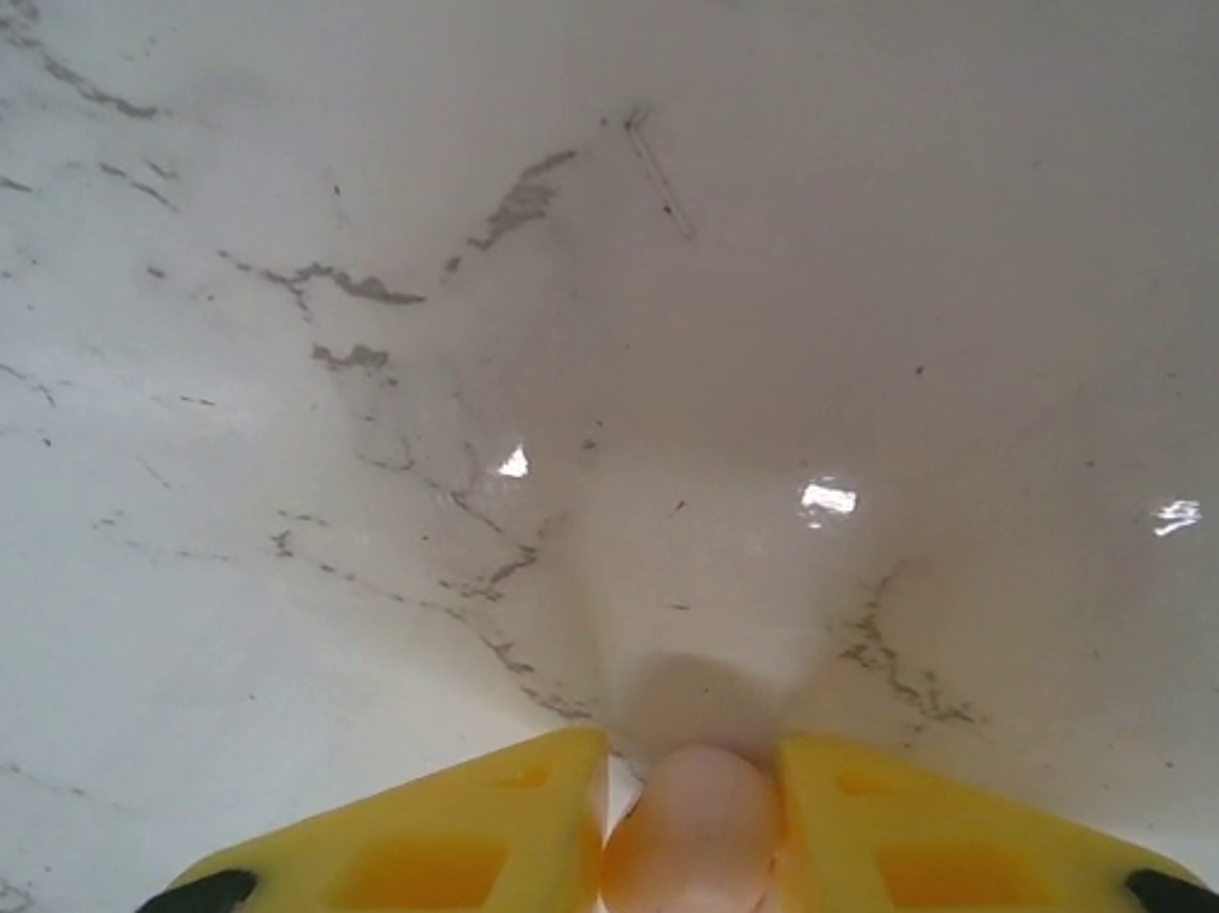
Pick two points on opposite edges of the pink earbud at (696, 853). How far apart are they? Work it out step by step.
Physical size ≈ 1.5 cm
Edge pixels: (629, 810), (767, 898)
Apparent size = √((767 - 629)² + (898 - 810)²) = 164 px
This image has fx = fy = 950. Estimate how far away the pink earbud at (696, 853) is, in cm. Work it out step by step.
Depth = focal length · physical size / apparent size = 950 · 1.5 / 164 = 8.7 cm
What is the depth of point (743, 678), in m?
0.087
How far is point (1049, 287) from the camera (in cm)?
6.2
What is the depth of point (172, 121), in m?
0.070
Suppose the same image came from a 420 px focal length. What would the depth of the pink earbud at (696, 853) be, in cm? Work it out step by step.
Depth = focal length · physical size / apparent size = 420 · 1.5 / 164 = 3.8 cm
